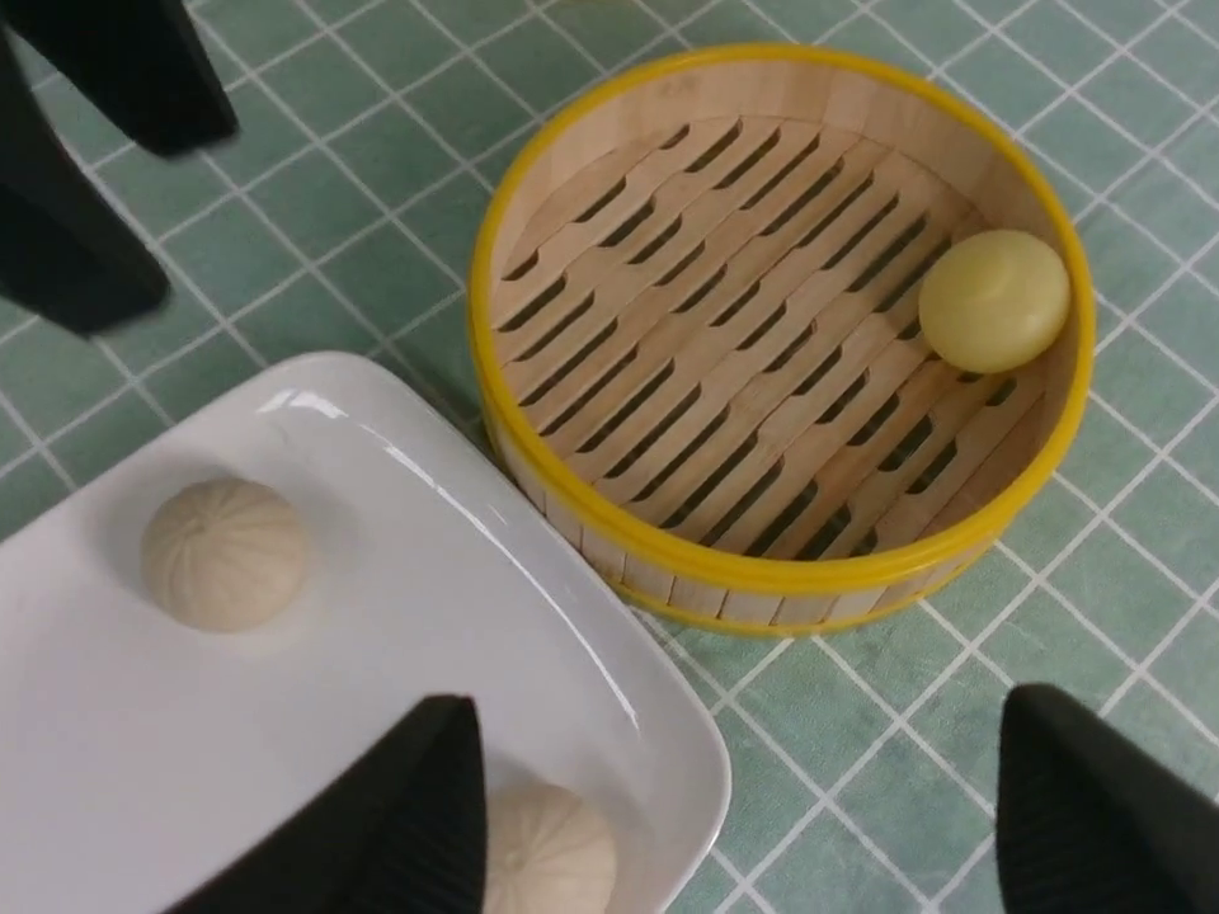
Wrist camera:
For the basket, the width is 22.5cm.
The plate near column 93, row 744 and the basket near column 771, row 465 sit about 25.1cm from each other.
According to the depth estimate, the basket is 42.2cm from the camera.
